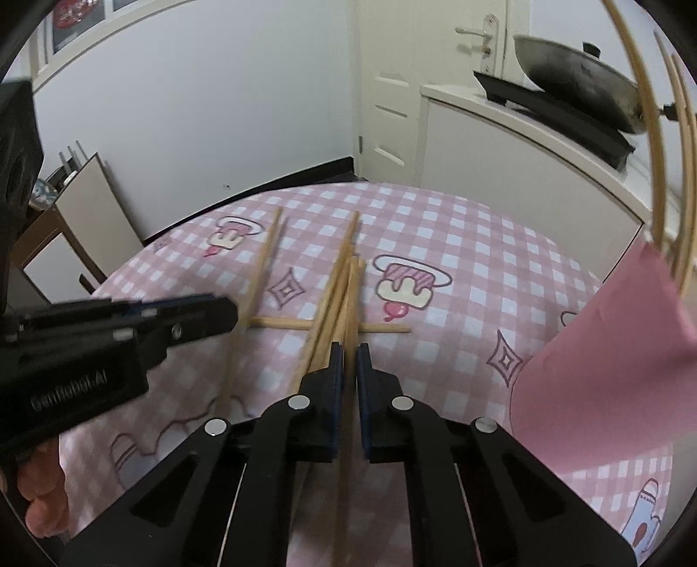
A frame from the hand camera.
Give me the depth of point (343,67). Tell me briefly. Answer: Estimated at 1.114 m.
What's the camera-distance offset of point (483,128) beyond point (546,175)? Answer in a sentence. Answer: Point (483,128) sits 0.050 m further back.
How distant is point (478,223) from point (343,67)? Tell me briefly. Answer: Just about 1.450 m.
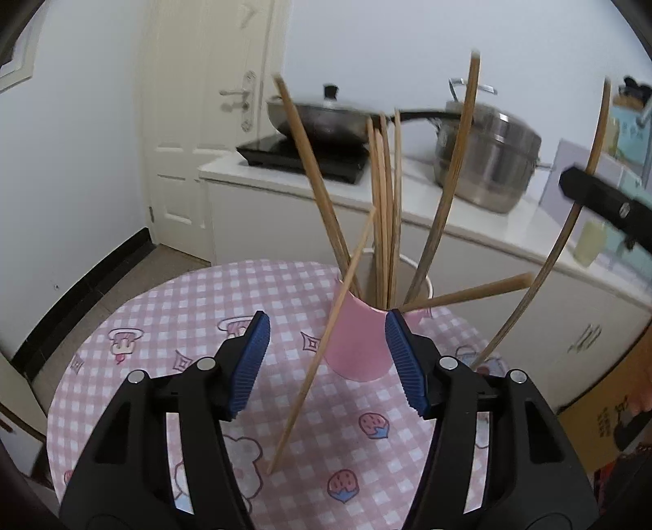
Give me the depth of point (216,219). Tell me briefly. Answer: Estimated at 0.537 m.
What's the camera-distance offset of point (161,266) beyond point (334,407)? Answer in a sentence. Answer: Point (161,266) sits 1.087 m further back.
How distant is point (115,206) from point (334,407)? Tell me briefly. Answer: Just about 1.613 m.
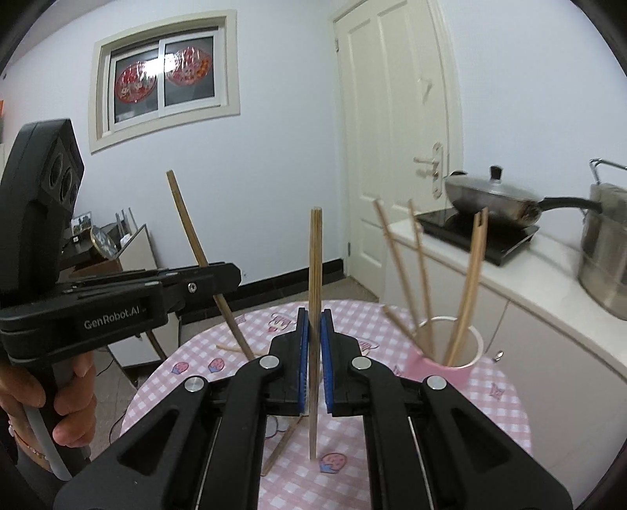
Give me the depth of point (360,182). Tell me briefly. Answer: Estimated at 1.507 m.
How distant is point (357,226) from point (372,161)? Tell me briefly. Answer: Just about 0.499 m.
